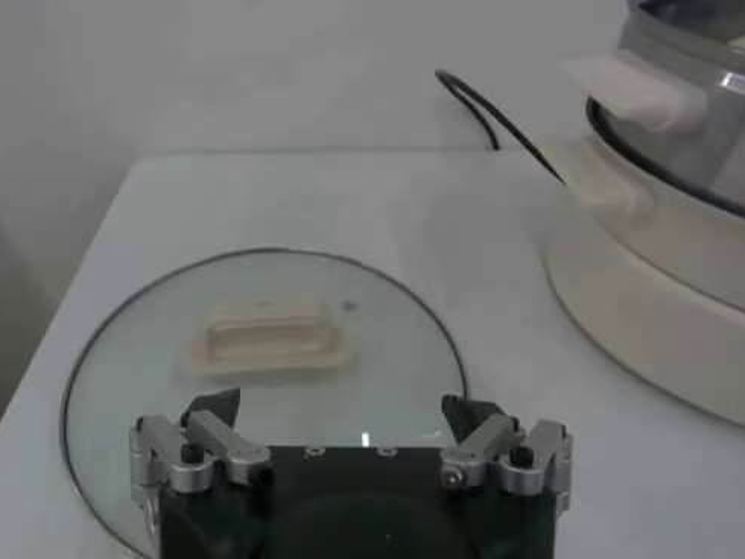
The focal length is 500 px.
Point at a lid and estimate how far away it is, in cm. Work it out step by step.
Pixel: (288, 325)
Edge pixels: (62, 447), (432, 313)
Size in pixels = √((432 − 62)² + (447 − 313)²) = 394 px
Physical size ≈ 27.1 cm
Depth = focal length × physical size / size in pixels = 500 × 27.1 / 394 = 34.4 cm
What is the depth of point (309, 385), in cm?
33.9
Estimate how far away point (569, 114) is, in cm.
59.7
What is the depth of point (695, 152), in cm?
27.5
